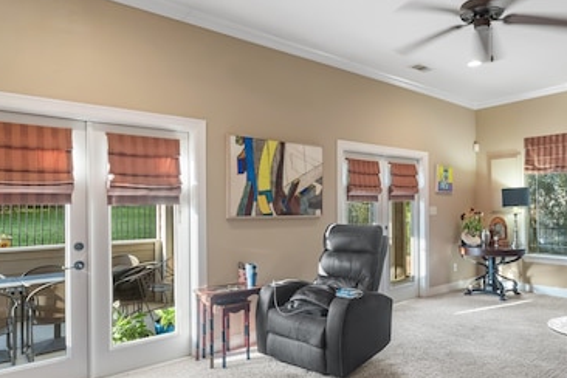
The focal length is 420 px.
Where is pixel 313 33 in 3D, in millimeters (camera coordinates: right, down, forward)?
(328, -1506, 4154)

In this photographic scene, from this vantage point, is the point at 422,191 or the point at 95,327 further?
the point at 422,191

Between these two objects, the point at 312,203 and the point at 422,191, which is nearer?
the point at 312,203

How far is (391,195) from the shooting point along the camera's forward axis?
5364mm

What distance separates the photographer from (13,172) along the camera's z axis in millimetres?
3100

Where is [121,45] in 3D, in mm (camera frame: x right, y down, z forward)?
(-1196, -1090, 3524)

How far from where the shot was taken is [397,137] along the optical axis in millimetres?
5388

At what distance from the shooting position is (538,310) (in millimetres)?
4601

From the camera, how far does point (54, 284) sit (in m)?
3.29

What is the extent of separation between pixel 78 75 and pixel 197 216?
1348 mm

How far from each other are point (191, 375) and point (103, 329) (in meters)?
0.75

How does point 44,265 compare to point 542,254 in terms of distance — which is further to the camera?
point 542,254

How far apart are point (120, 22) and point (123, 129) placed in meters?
0.81

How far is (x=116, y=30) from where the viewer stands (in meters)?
3.51

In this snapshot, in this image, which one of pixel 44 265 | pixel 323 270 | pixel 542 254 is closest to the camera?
pixel 44 265

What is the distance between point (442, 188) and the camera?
19.2ft

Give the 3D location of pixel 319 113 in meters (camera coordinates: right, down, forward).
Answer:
(0.44, -0.82, 4.65)

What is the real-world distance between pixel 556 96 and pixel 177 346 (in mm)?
5656

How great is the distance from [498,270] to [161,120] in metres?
5.06

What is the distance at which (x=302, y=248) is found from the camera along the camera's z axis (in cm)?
442

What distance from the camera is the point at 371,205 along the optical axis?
5.28 metres

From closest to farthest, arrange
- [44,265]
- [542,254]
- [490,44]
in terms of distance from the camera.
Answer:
[490,44] < [44,265] < [542,254]

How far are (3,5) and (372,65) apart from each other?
3.43 m
